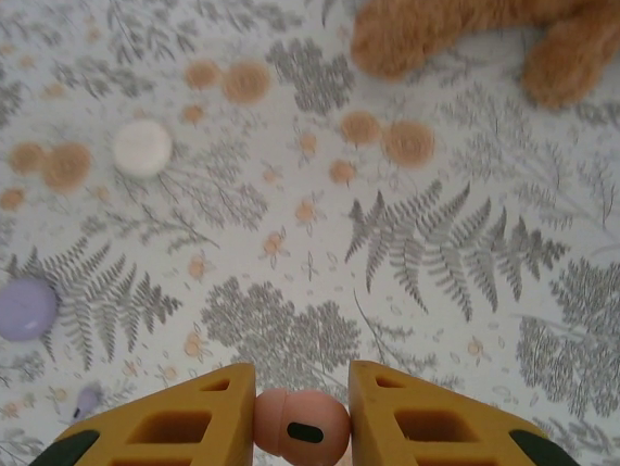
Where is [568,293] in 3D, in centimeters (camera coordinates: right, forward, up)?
(18.1, 30.3, -4.3)

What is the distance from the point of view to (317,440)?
85 mm

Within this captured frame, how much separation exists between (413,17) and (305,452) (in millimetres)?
295

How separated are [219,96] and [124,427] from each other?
338mm

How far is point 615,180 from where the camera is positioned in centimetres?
31.6

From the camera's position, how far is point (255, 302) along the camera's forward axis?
0.32 metres

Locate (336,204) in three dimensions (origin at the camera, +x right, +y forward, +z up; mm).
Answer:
(20, 334, 22)

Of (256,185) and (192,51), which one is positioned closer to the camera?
(256,185)

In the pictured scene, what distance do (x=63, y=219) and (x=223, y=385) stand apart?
1.105 feet

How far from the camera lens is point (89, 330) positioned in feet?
1.09

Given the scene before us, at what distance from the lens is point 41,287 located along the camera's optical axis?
1.079ft

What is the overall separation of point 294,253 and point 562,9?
261mm

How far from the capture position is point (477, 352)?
301 mm

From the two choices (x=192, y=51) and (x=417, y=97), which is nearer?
(x=417, y=97)

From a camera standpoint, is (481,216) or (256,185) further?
(256,185)

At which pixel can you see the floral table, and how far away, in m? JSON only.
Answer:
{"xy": [440, 251], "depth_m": 0.318}

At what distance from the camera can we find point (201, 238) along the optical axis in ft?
1.11

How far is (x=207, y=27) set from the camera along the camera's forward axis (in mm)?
381
